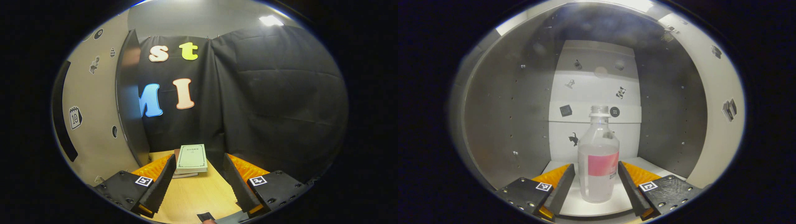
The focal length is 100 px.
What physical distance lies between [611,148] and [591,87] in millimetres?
315

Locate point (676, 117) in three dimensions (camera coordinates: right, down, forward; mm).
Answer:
(230, 15, 217)

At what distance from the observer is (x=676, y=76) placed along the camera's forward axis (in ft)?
0.660

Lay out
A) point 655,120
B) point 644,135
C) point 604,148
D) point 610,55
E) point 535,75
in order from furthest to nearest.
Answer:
1. point 610,55
2. point 644,135
3. point 655,120
4. point 535,75
5. point 604,148

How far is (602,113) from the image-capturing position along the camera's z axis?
0.137m

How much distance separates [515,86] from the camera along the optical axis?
11.9 cm

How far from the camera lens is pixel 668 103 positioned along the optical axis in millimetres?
249

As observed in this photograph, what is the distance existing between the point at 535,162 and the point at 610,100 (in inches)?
13.89

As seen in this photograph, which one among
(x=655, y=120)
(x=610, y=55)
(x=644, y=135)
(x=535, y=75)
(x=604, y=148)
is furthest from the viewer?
(x=610, y=55)

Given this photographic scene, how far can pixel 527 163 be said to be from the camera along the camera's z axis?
0.152 m

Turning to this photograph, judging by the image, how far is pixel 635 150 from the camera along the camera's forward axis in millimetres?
390

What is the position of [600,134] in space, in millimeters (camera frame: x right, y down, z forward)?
(7, 32, 130)

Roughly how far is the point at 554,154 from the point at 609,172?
29.6 centimetres

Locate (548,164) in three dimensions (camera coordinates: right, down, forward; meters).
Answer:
(-0.169, 0.207, 0.281)

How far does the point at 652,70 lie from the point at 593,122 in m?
0.358

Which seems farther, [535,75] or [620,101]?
[620,101]

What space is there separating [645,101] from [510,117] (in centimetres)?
44.2

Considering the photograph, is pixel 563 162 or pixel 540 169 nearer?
pixel 540 169

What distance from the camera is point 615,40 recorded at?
39.4 centimetres

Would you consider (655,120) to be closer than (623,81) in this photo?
Yes

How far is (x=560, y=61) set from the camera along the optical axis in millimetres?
370

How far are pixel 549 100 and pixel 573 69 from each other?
0.181 metres

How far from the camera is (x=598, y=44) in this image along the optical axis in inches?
16.47
